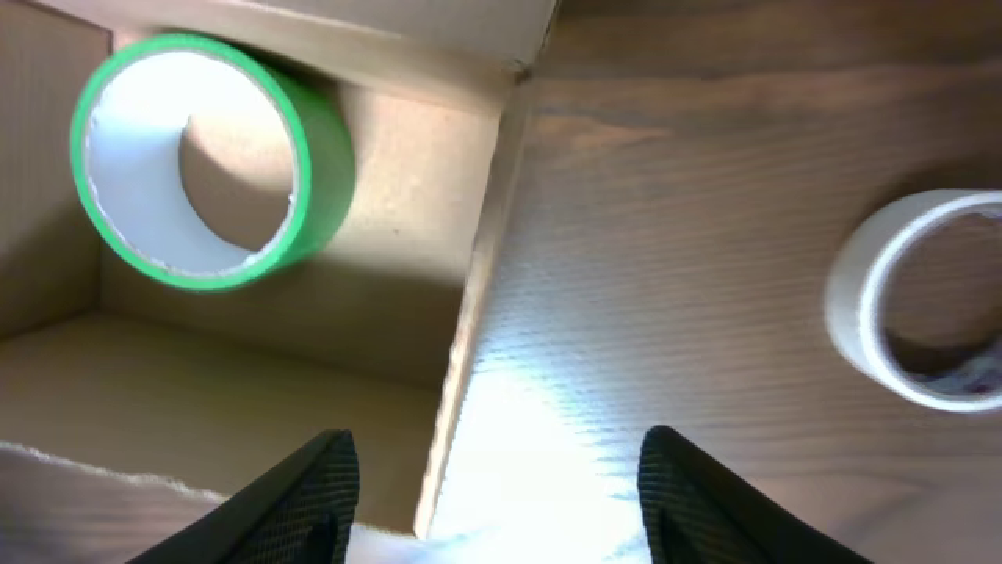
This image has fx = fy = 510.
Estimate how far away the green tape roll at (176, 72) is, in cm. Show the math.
Actual size ~ 9.0 cm
Edge pixels: (148, 275), (262, 64)
Size in the image = sqrt((262 - 148)**2 + (275 - 64)**2) = 240 px
Distance = focal length * actual size / size in the image = 510 * 9.0 / 240 = 19.1 cm
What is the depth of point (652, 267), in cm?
22.7
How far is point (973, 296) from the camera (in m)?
0.221
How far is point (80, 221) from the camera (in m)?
0.221
